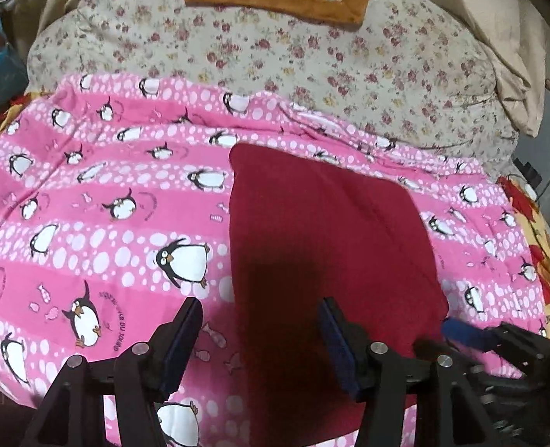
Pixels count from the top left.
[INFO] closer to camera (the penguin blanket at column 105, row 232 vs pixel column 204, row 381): pixel column 204, row 381
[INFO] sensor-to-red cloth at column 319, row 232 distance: 18.3 cm
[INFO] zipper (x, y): not visible
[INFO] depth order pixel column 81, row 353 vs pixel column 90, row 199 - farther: pixel column 90, row 199
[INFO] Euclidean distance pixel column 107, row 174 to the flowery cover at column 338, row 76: 48.5 cm
